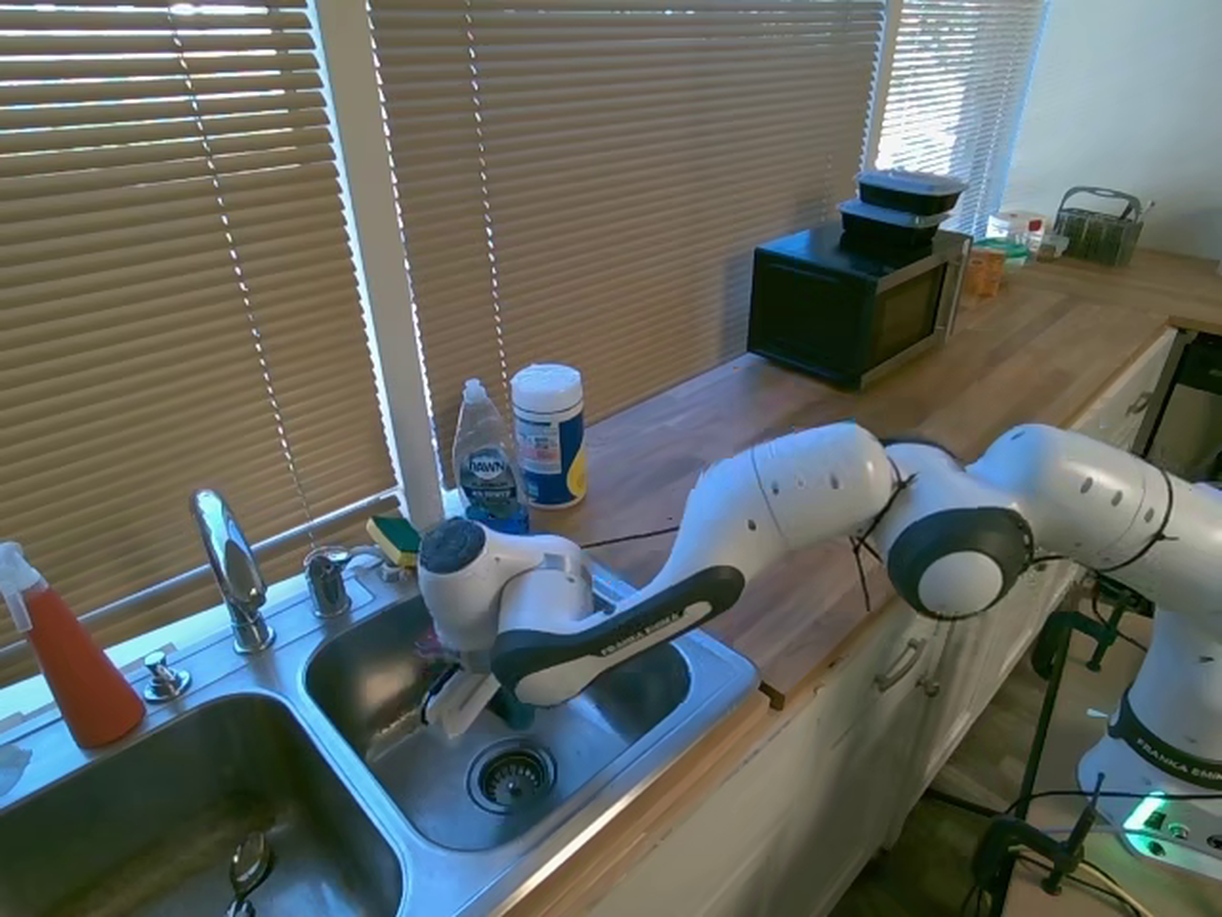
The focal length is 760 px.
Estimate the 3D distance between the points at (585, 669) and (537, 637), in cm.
5.4
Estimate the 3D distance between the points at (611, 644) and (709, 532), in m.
0.136
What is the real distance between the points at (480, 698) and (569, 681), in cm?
22.1
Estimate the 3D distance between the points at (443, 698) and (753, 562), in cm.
37.7
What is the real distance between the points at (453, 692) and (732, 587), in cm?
34.7
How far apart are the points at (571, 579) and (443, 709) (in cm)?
21.4
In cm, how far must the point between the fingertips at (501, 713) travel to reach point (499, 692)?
6.9
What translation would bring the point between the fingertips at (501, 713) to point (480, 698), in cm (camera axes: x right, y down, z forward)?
-0.9, -5.4, -11.0
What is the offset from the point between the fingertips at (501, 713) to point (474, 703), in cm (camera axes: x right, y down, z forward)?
-1.4, -5.0, -11.8
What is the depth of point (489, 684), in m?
0.899
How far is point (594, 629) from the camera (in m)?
0.699
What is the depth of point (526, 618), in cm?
72.8
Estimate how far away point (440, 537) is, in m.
0.766
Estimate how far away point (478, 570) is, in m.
0.746
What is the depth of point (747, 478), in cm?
68.9
